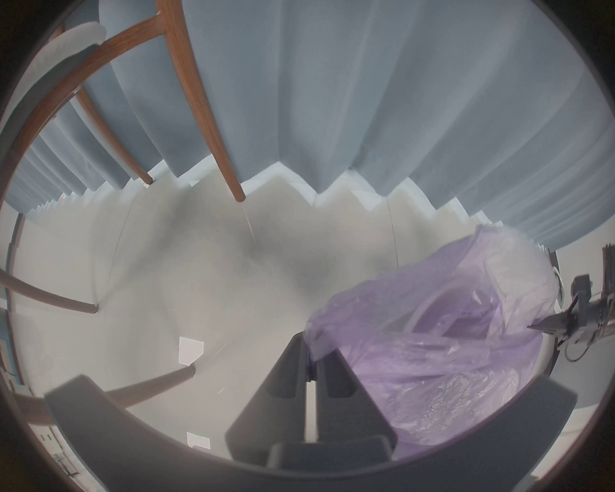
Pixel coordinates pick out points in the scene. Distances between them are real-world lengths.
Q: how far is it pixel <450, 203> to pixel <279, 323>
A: 27.9 in
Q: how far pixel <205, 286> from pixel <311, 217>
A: 11.6 in
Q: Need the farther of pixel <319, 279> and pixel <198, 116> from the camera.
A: pixel <319, 279>
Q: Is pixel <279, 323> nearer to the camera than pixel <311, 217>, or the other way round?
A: pixel <279, 323>
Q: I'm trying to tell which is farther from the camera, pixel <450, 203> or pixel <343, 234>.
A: pixel <450, 203>
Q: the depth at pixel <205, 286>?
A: 12.8 in
